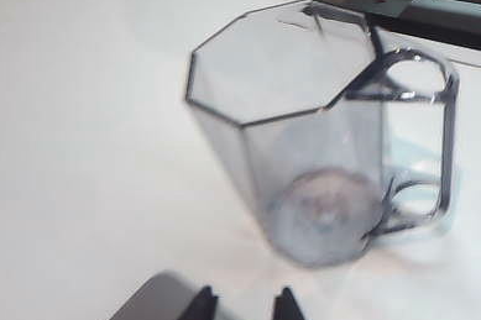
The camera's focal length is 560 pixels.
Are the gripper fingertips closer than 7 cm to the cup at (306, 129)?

No

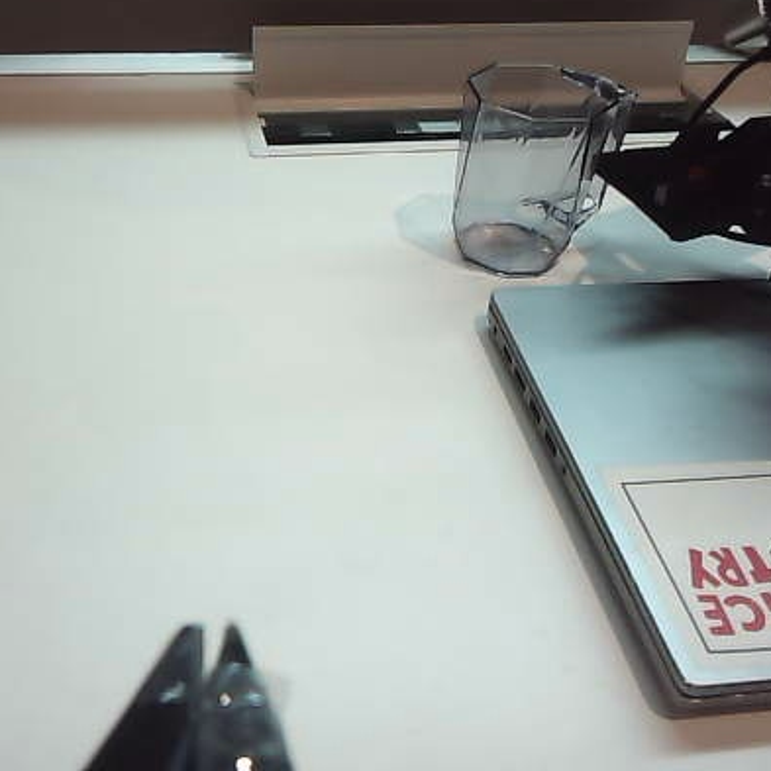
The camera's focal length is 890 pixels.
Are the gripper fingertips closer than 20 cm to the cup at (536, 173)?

No

